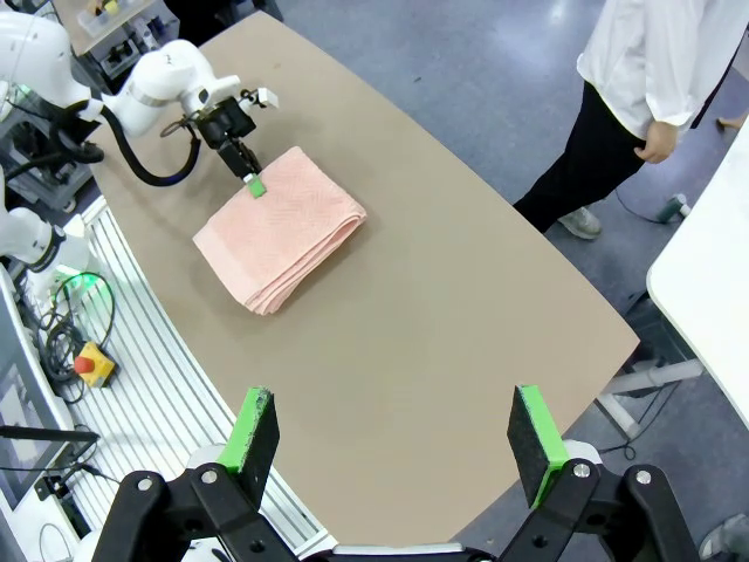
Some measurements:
Based on this photo, what's the distance between the towel seen at (263,242) and the dark trousers seen at (599,158)? 814 mm
What's the minimum gripper opening that fits around the towel? 245 mm
which is deeper the dark trousers seen at (599,158) or the towel the dark trousers
